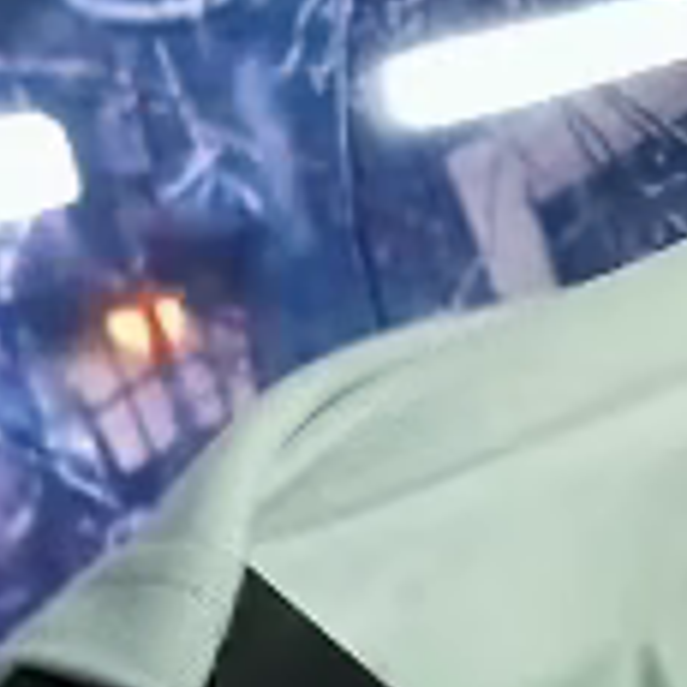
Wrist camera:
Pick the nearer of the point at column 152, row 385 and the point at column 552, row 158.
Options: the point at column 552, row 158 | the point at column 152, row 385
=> the point at column 152, row 385
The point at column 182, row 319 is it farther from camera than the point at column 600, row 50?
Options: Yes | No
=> No
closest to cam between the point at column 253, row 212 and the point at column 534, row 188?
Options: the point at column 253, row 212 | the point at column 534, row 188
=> the point at column 253, row 212
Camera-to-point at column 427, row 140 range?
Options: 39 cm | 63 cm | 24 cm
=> 63 cm
